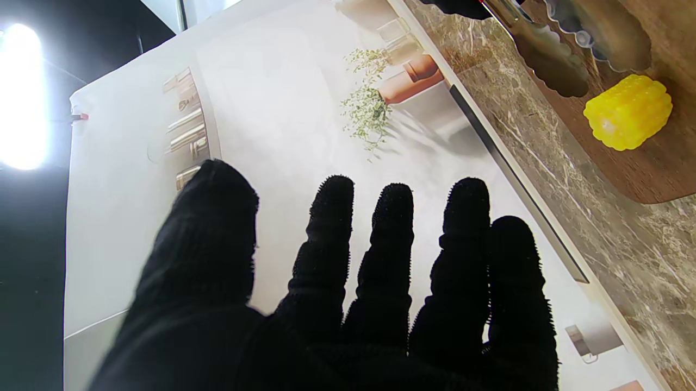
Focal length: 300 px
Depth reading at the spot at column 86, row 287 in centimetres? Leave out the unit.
84.6

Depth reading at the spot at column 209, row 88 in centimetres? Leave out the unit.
96.5

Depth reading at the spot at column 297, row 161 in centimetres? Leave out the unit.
77.6

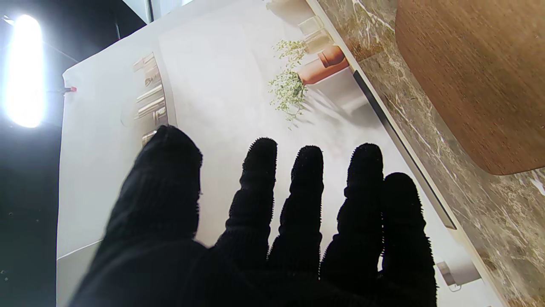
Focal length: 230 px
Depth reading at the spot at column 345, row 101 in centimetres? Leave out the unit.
68.5

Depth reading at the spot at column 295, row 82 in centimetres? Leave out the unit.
76.3

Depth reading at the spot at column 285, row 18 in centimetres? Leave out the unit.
86.2

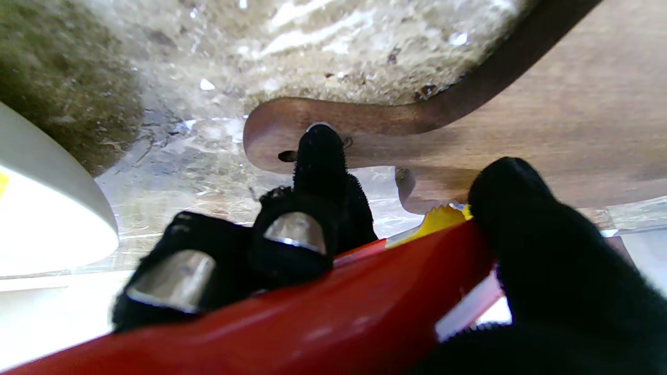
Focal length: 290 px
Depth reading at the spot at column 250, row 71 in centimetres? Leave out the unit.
9.7

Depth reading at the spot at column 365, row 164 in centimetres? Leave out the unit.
13.7

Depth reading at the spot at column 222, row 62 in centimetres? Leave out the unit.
9.3

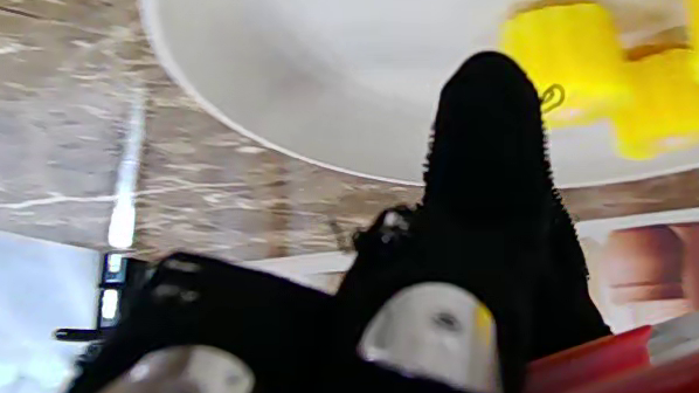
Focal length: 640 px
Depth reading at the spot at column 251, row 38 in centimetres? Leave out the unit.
23.0

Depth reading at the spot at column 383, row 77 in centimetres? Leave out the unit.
27.0

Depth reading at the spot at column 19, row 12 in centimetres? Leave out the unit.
26.2

